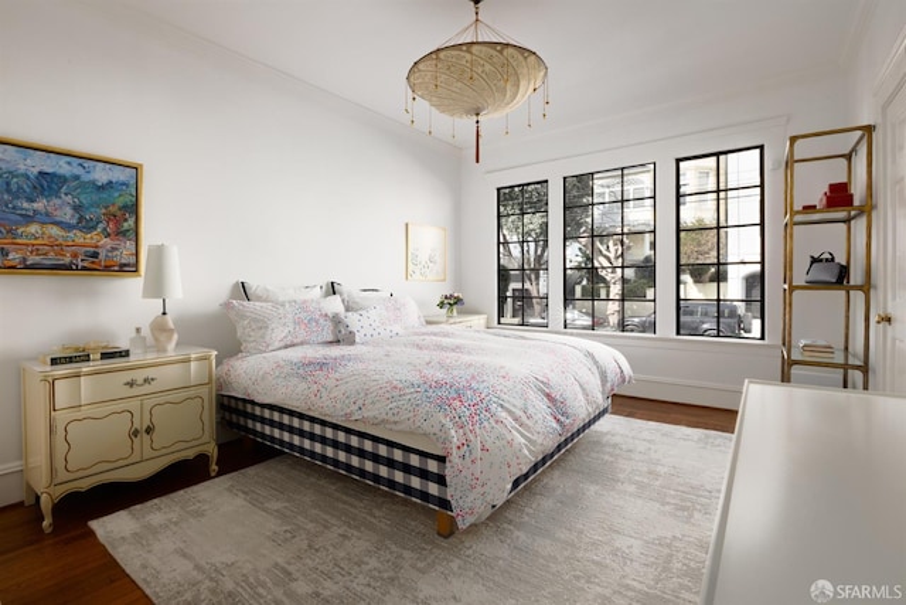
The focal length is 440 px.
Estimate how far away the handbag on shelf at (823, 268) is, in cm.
298.6
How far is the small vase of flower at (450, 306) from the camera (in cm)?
517.6
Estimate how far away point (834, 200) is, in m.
2.888
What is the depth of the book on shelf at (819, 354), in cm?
301.2
